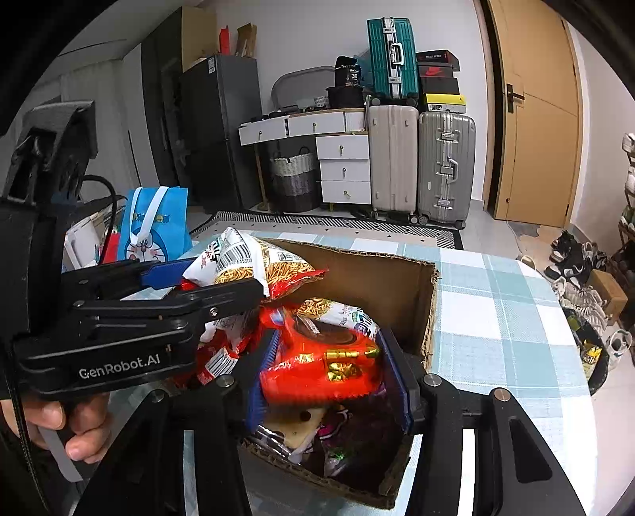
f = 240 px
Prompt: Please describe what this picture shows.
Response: A black gripper is over a cardboard box of colorful packets in a room with suitcases, a white desk with drawers, and shoes near a wooden door.

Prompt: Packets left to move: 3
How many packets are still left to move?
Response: There are 3 packets left to move.

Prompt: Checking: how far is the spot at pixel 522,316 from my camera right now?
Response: 0.25 metres

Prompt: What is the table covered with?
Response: A blue-and-white checked tablecloth

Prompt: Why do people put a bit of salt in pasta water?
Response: Salt seasons the pasta as it cooks, so it tastes better.

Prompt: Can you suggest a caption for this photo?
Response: A gripper reaches for a red packet in a box of snacks.

